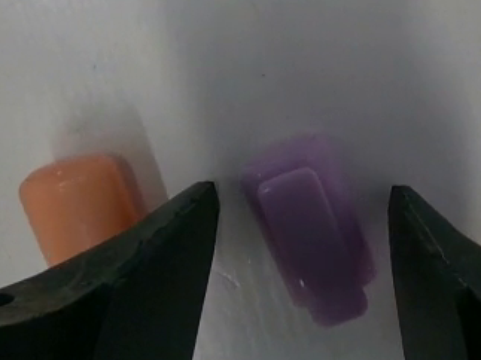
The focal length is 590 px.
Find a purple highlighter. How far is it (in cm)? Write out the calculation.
Pixel: (295, 186)
Endpoints: (278, 145), (349, 319)
Size in pixels = sqrt((349 - 278)**2 + (319 - 145)**2) = 188 px
Physical size ~ 4.6 cm
Distance from the camera = focal length * physical size / size in pixels = 590 * 4.6 / 188 = 14.4 cm
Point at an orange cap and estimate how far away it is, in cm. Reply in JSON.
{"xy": [79, 201], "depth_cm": 13.3}
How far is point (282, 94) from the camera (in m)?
0.144
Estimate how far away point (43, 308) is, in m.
0.070
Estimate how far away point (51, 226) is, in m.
0.134
